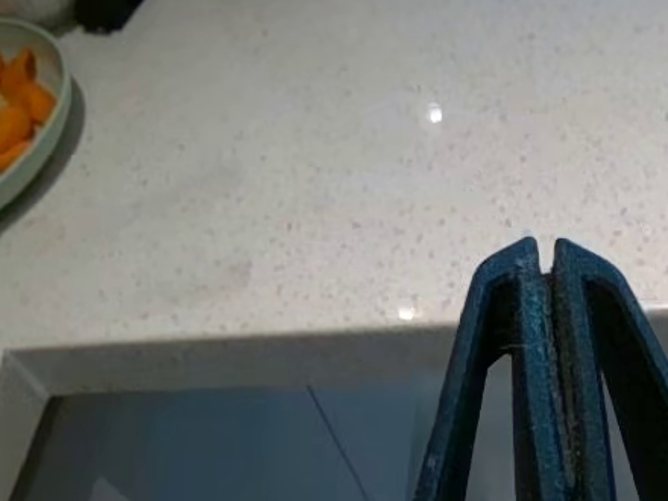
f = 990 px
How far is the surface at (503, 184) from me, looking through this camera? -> 44.8 centimetres
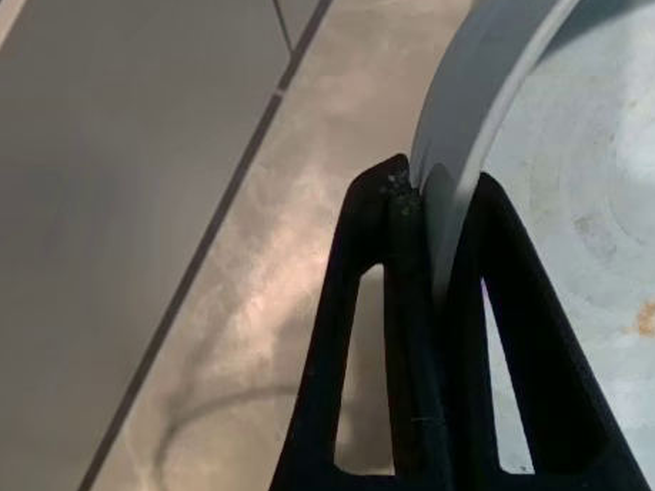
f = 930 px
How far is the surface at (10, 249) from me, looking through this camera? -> 34.4 centimetres
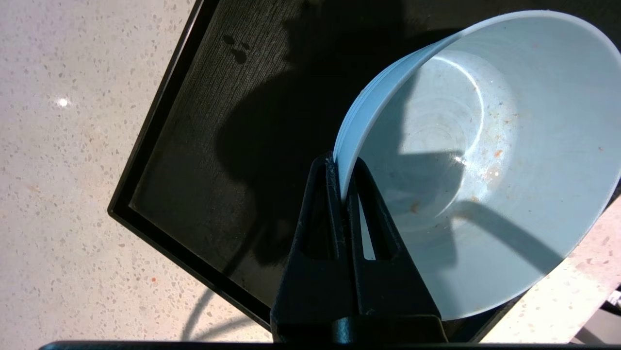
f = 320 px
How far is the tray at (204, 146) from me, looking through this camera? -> 21.8 centimetres
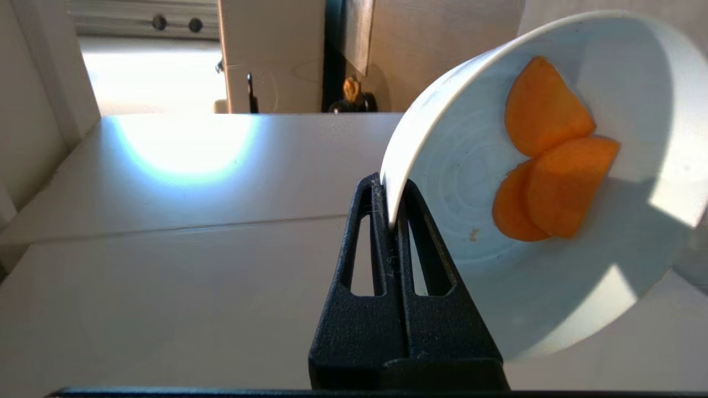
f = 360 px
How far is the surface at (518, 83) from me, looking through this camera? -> 14.6 centimetres
